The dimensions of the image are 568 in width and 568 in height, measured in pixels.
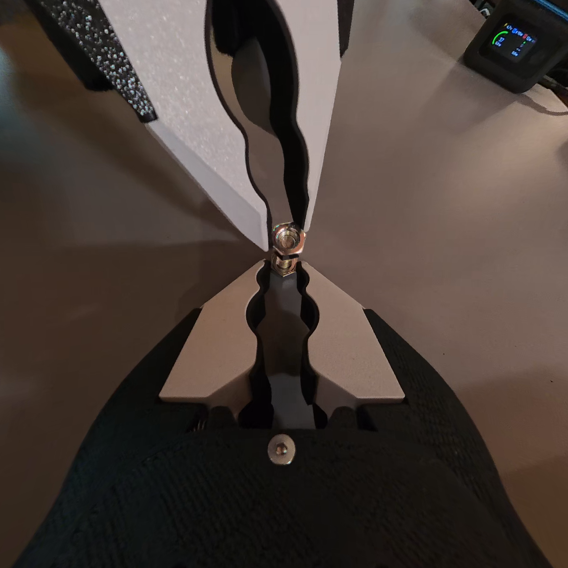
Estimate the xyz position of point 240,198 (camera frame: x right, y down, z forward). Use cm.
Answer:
(-1.6, -3.1, 8.7)

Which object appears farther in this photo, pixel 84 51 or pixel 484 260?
pixel 484 260

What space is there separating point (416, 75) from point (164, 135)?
0.939ft

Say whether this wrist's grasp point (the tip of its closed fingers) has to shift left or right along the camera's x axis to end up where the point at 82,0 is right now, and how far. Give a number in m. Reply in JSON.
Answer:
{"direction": "left", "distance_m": 0.041}

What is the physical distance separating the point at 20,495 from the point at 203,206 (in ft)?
0.561

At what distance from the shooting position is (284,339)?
0.472ft

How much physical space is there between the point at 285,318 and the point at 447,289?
117 millimetres

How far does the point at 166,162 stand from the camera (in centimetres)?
16.9

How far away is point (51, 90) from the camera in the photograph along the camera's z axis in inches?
6.86

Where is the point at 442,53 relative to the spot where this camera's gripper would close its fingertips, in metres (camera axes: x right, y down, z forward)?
(0.167, -0.230, 0.098)

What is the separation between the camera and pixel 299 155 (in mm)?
94

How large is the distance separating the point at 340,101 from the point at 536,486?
302mm

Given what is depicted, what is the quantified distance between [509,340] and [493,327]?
0.51 inches

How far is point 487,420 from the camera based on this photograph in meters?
0.144

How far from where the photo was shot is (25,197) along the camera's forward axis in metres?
0.149

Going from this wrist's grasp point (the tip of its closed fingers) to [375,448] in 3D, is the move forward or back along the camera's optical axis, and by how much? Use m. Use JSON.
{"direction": "back", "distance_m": 0.103}

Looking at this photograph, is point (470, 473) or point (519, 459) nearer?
point (470, 473)

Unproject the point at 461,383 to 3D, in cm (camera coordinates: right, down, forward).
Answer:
(11.1, 6.2, 14.9)

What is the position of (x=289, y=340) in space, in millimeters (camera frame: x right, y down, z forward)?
(3, 34, 144)

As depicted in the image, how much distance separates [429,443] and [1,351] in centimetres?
19.2

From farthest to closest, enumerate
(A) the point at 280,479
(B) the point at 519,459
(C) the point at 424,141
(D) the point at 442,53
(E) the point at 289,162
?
(D) the point at 442,53, (C) the point at 424,141, (B) the point at 519,459, (E) the point at 289,162, (A) the point at 280,479

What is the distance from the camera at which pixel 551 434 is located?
0.480 ft

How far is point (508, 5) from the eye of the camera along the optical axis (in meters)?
0.207

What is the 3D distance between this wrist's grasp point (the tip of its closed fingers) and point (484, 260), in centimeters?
15.4

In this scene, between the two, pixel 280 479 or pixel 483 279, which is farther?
pixel 483 279

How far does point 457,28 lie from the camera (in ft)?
0.881

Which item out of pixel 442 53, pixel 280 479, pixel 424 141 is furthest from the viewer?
pixel 442 53
